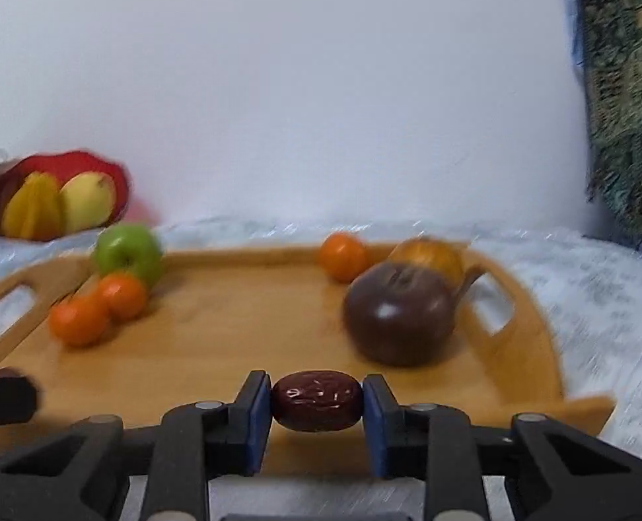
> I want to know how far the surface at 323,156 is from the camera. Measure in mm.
726 mm
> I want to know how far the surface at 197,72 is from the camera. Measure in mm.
692 mm
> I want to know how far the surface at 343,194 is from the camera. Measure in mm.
742 mm
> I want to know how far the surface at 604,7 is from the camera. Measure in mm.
594 mm
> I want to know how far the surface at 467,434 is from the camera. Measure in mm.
85 mm
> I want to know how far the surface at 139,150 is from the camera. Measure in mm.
730 mm
